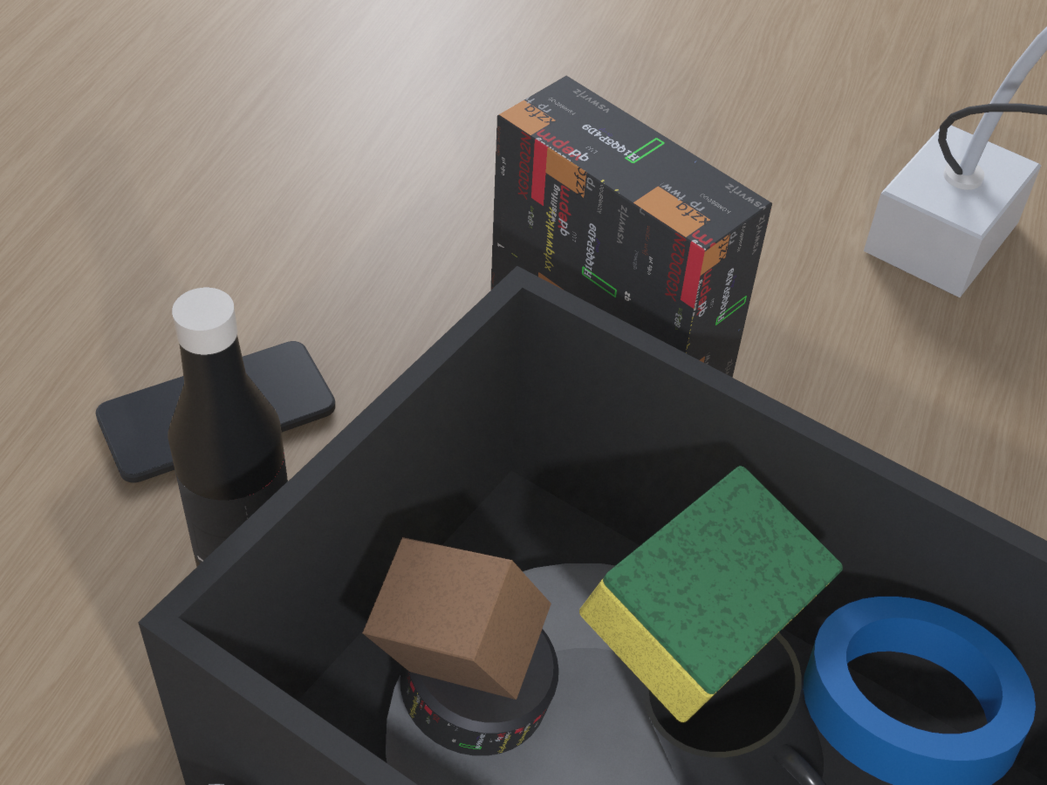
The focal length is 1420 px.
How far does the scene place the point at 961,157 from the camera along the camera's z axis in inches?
42.44

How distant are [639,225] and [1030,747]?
0.37 metres

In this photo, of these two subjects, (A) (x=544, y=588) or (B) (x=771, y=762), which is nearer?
(B) (x=771, y=762)

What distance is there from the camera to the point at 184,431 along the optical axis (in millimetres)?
745

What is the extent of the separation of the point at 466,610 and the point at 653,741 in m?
0.17

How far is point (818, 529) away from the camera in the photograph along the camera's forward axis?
0.78 meters

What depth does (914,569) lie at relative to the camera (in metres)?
0.76

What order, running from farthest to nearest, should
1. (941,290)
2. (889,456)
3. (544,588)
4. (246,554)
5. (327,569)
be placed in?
(941,290) > (889,456) > (544,588) > (327,569) > (246,554)

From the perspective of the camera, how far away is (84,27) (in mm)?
1244

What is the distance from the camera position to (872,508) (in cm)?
74.7

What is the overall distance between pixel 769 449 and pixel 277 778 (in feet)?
1.01

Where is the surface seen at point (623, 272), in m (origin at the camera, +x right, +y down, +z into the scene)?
(0.060, -0.073, 0.861)

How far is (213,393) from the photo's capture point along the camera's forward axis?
72.5cm

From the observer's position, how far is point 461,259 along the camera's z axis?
3.507 ft

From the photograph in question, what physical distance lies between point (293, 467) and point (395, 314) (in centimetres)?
15.4

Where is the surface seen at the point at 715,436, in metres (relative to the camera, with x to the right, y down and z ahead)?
(0.106, 0.024, 0.788)

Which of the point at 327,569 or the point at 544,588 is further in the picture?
the point at 544,588

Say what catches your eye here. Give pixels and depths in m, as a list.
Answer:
- box [626, 221]: 0.833 m
